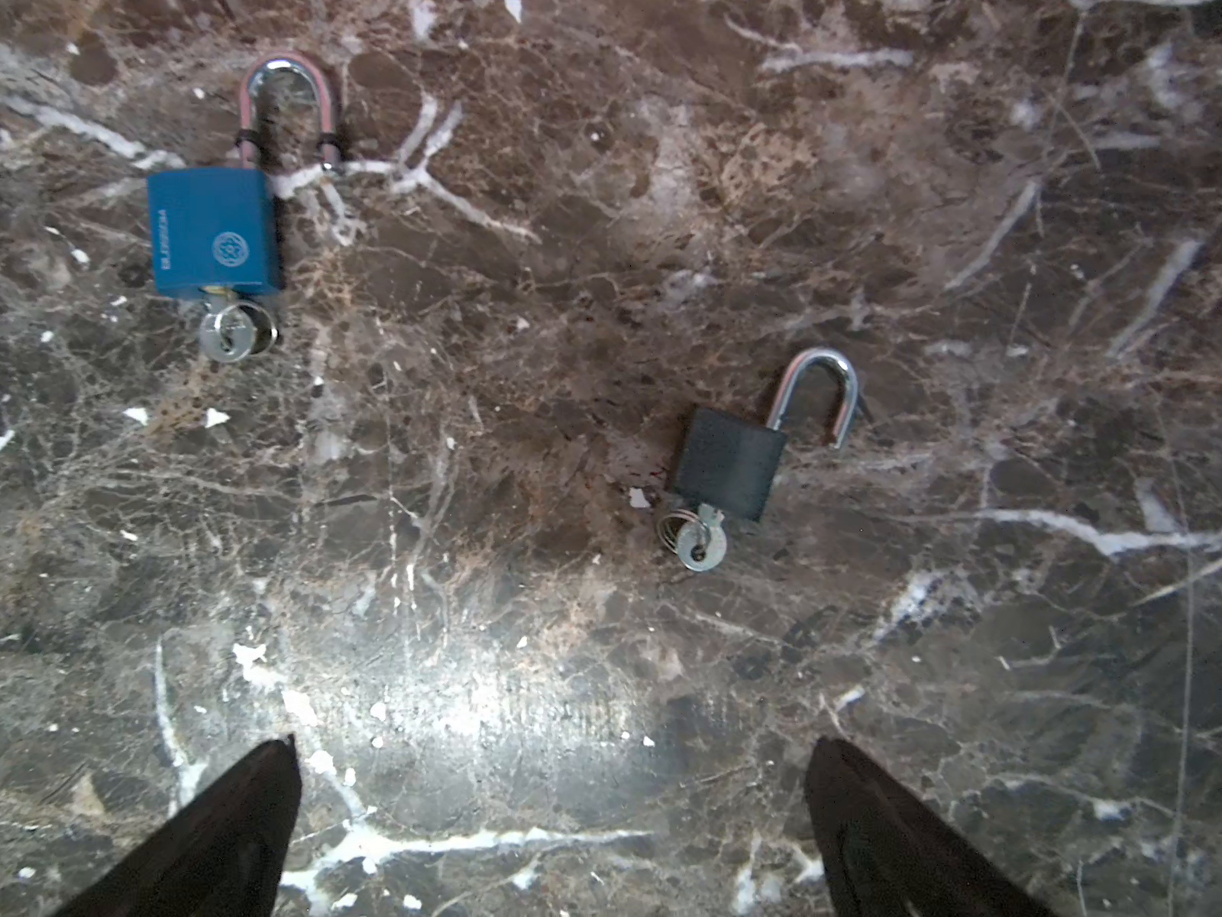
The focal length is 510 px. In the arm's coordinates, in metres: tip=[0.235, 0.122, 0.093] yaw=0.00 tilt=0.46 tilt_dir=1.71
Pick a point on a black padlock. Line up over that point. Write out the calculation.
Black padlock: pixel (732, 453)
Where the gripper would land: (562, 628)
Gap right in the picture ≈ 0.055 m
Gap up in the picture ≈ 0.055 m
Picture right, in the arm's axes = (cos(yaw), sin(yaw)) = (cos(0.00), sin(0.00)) = (1.000, 0.000)
Picture up, in the arm's axes = (-sin(yaw), cos(yaw)) = (0.000, 1.000)
Move = gap right × picture right + gap up × picture up = 0.055 × (1.000, 0.000) + 0.055 × (0.000, 1.000) = (0.055, 0.055) m
Goal = tip + move = (0.235, 0.122) + (0.055, 0.055) = (0.290, 0.177) m
Length of the move = √(0.055² + 0.055²) = 0.078 m
Already lined up (within 0.02 m)? 0.078 ≥ 0.02, so no
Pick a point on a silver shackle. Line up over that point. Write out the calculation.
Silver shackle: pixel (818, 354)
Where the gripper would land: (562, 628)
Gap right in the picture ≈ 0.084 m
Gap up in the picture ≈ 0.085 m
Picture right, in the arm's axes = (cos(yaw), sin(yaw)) = (cos(0.00), sin(0.00)) = (1.000, 0.000)
Picture up, in the arm's axes = (-sin(yaw), cos(yaw)) = (0.000, 1.000)
Move = gap right × picture right + gap up × picture up = 0.084 × (1.000, 0.000) + 0.085 × (0.000, 1.000) = (0.084, 0.085) m
Goal = tip + move = (0.235, 0.122) + (0.084, 0.085) = (0.319, 0.207) m
Length of the move = √(0.084² + 0.085²) = 0.120 m
Already lined up (within 0.02 m)? 0.120 ≥ 0.02, so no
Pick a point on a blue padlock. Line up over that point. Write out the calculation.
Blue padlock: pixel (212, 208)
Where the gripper would land: (562, 628)
Gap right in the picture ≈ -0.109 m
Gap up in the picture ≈ 0.129 m
Picture right, in the arm's axes = (cos(yaw), sin(yaw)) = (cos(0.00), sin(0.00)) = (1.000, 0.000)
Picture up, in the arm's axes = (-sin(yaw), cos(yaw)) = (0.000, 1.000)
Move = gap right × picture right + gap up × picture up = -0.109 × (1.000, 0.000) + 0.129 × (0.000, 1.000) = (-0.109, 0.129) m
Goal = tip + move = (0.235, 0.122) + (-0.109, 0.129) = (0.126, 0.251) m
Length of the move = √((-0.109)² + 0.129²) = 0.169 m
Already lined up (within 0.02 m)? 0.169 ≥ 0.02, so no
